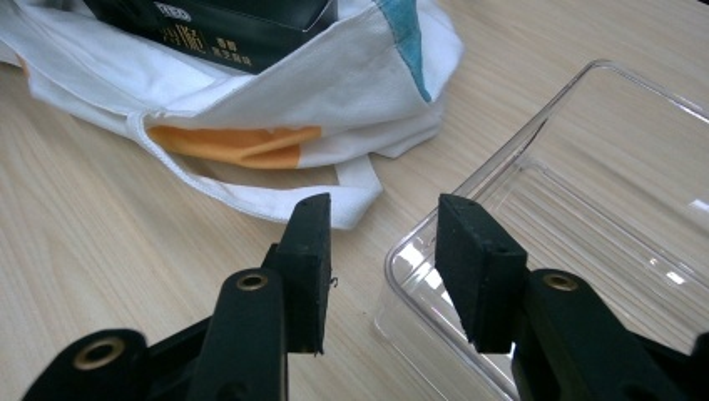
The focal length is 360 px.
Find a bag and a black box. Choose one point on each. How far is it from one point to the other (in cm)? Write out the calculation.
Bag: pixel (343, 104), depth ≈ 17.7 cm
Black box: pixel (239, 34), depth ≈ 23.6 cm
Gap in the image plane ≈ 9.3 cm
Depth gap = 23.6 - 17.7 = 5.9 cm
Total distance = √(gap in the image plane² + depth gap²) = √(9.3² + 5.9²) = 11.0 cm
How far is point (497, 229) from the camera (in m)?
0.082
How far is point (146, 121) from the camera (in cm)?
17.6
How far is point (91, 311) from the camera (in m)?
0.179
